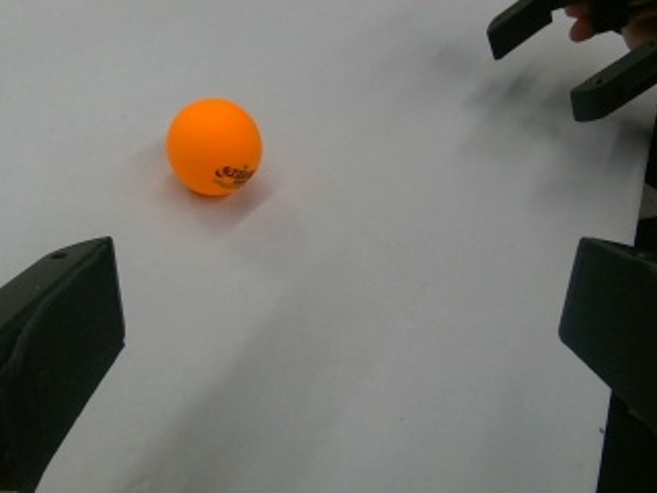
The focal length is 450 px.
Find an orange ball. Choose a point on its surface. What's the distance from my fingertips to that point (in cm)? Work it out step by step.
Where the fingertips would meet: pixel (333, 254), depth: about 11.2 cm
Orange ball: pixel (212, 136), depth: about 17.6 cm
Ahead = object depth - fingertip depth = 17.6 - 11.2 = 6.4 cm
Right of the fingertips: about -4.2 cm
Down from the fingertips: about -4.5 cm
Straight-line distance = sqrt(ahead^2 + right^2 + down^2) = sqrt(6.4^2 + (-4.2)^2 + (-4.5)^2) = 8.9 cm
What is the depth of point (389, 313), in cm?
18.4
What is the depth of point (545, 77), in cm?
33.6
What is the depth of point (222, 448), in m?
0.141
